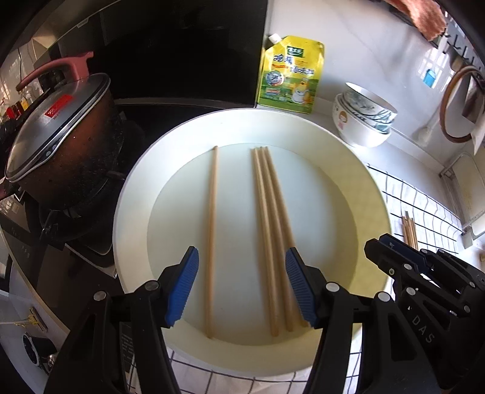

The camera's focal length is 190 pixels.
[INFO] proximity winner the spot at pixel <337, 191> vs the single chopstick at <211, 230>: the single chopstick at <211, 230>
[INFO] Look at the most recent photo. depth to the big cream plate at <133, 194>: 168 mm
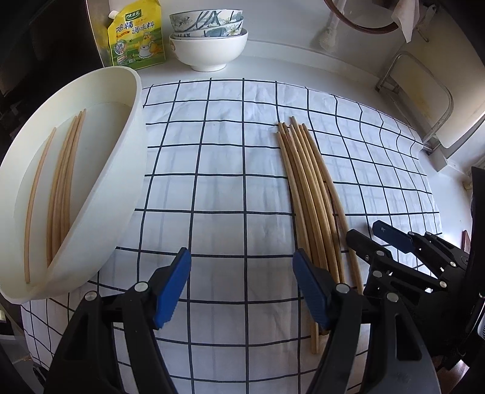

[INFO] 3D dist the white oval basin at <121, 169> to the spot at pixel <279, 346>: 183 mm
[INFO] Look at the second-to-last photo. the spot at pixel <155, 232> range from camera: 194 mm
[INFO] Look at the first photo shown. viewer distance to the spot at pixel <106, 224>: 204 mm
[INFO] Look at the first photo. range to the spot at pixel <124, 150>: 214 mm
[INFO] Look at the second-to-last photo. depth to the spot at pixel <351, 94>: 246 mm
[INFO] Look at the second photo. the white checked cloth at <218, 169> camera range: 182 mm
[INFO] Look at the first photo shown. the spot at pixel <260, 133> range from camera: 252 mm
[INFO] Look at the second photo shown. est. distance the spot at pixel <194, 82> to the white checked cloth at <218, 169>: 155 mm
